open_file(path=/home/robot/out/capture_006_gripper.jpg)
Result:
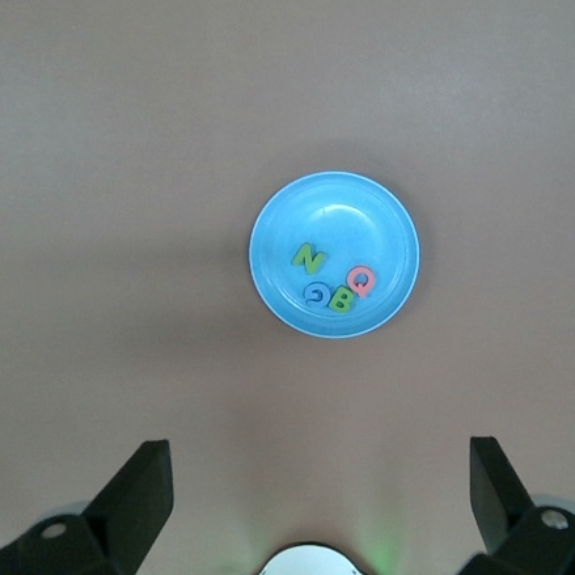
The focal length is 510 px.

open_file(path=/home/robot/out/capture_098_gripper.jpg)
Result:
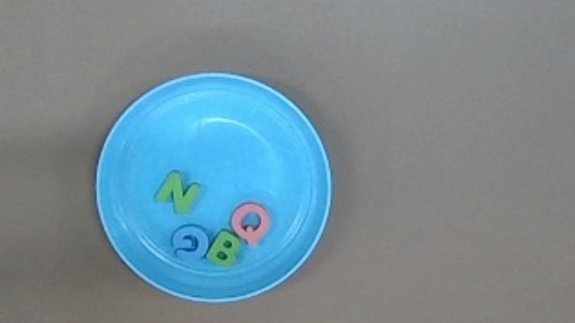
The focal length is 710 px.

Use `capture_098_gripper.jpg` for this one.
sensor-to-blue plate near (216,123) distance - 605 millimeters.
